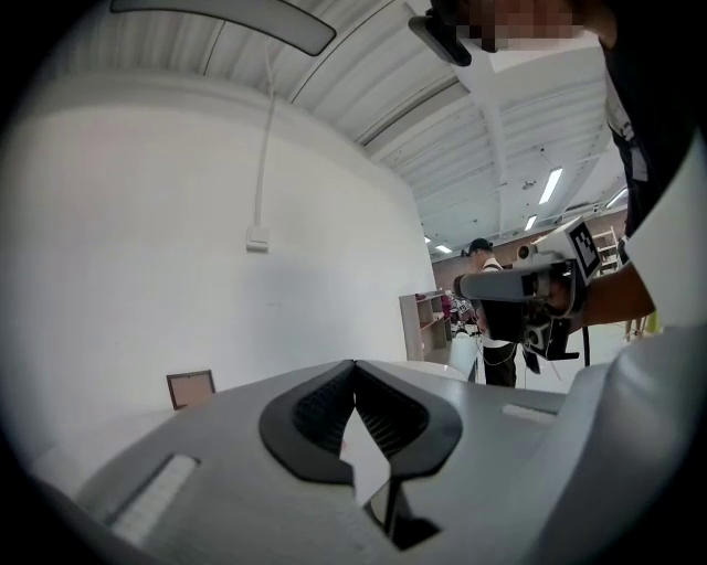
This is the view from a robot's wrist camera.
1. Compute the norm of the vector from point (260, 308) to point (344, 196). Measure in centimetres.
90.9 cm.
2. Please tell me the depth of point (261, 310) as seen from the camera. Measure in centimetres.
59.3 cm.
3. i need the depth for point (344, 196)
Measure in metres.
1.097 m.
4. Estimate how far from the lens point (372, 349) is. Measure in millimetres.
974 mm.
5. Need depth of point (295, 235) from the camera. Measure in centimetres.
76.8 cm.
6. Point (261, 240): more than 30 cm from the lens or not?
Yes.
